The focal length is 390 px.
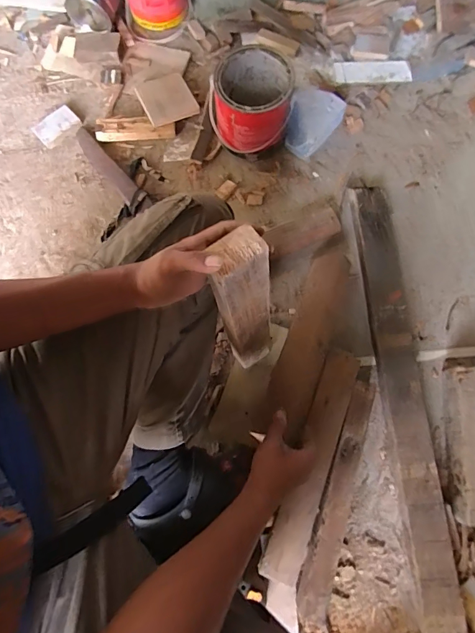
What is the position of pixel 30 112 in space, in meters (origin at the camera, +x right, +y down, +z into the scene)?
(-0.487, -0.481, 0.870)

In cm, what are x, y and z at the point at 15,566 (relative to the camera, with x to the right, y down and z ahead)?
(-16.7, 18.8, 29.9)

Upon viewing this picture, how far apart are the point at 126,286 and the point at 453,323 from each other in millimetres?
668

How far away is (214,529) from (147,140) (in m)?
0.782

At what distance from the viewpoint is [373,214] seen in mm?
820

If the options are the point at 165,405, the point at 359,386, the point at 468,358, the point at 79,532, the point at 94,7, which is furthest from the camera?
the point at 94,7

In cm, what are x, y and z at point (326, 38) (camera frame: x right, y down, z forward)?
(21.6, -67.8, 91.8)

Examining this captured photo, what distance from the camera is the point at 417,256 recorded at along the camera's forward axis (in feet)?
2.748

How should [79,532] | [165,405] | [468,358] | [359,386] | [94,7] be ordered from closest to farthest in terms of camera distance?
[79,532] < [165,405] < [359,386] < [468,358] < [94,7]

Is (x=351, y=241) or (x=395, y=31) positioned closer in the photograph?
(x=351, y=241)

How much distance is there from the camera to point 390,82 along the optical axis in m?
0.905

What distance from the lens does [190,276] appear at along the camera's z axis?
0.460 m

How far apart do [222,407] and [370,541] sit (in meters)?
0.336

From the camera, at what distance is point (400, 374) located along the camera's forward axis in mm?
731

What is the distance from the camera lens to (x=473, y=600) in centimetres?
67.7

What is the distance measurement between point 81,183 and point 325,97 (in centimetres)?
56.6

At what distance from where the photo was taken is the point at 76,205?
2.723 ft

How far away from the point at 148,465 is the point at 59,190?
0.614 metres

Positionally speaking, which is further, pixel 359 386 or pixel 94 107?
pixel 94 107

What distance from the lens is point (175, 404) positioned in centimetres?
60.5

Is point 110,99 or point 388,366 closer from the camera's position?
point 388,366

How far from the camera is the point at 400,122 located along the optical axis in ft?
2.934

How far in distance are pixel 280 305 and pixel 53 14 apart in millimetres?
933
